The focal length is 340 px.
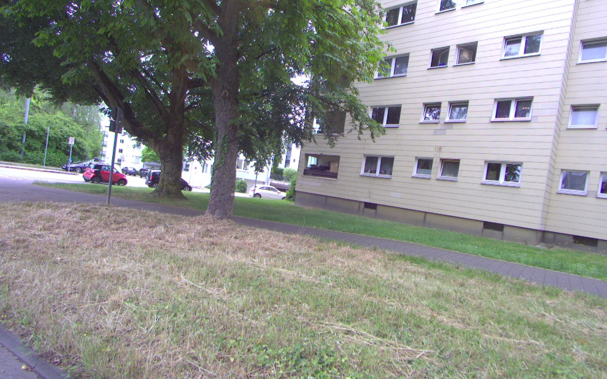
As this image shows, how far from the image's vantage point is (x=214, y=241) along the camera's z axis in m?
6.20

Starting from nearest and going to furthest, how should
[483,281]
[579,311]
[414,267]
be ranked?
1. [579,311]
2. [483,281]
3. [414,267]

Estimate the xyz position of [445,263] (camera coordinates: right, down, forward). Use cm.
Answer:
(298, 149, 720)

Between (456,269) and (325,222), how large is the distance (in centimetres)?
686

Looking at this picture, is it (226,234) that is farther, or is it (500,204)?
(500,204)

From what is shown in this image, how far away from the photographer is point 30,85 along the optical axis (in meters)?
15.1

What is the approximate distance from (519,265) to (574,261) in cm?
386

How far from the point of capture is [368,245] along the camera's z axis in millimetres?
8593

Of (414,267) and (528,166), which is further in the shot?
(528,166)

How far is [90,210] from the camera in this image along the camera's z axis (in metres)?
8.61

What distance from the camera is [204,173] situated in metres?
48.1

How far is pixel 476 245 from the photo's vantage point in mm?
12004

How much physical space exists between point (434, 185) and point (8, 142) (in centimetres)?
4058

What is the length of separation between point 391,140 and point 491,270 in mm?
12136

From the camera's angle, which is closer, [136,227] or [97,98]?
[136,227]

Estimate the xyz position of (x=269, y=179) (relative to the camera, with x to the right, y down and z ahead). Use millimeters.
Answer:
(-4770, -1387, 48415)

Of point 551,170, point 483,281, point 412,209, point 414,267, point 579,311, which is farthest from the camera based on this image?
point 412,209

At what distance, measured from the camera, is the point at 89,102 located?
1619 centimetres

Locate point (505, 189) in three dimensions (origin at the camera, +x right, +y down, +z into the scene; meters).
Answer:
(8.52, 0.01, 14.59)

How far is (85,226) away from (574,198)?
56.1ft

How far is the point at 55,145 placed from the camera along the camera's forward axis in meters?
38.9

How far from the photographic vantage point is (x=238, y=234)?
6.87m

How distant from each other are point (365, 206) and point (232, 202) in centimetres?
1236
